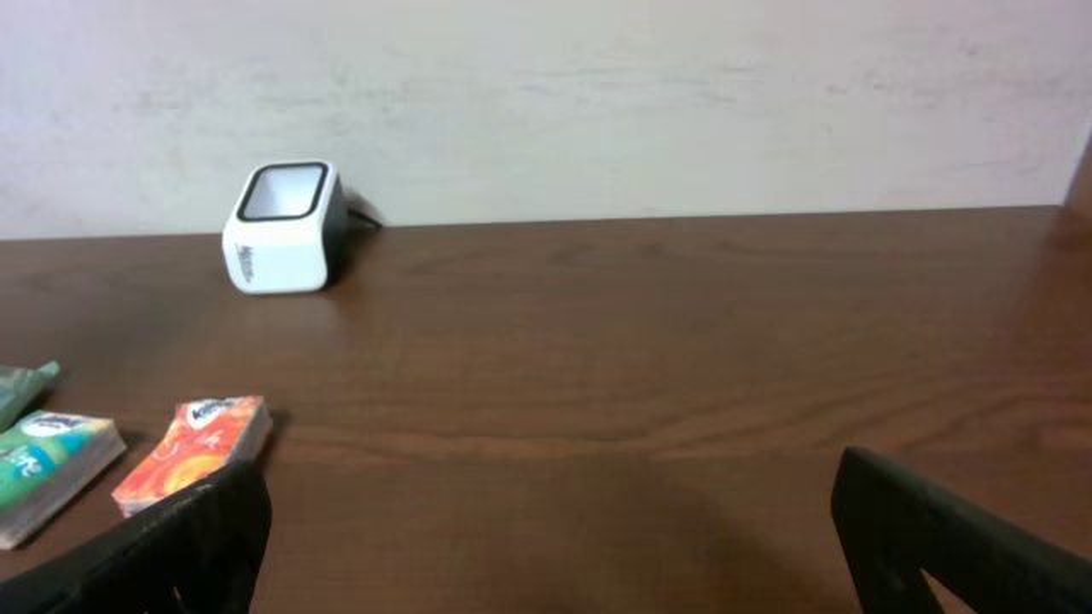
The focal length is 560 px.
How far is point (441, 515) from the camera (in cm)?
28.8
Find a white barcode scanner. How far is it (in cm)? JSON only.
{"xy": [290, 215], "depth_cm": 48.7}
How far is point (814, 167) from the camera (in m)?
0.58
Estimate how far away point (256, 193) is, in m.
0.51
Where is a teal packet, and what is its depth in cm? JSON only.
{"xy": [36, 382], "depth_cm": 38.0}
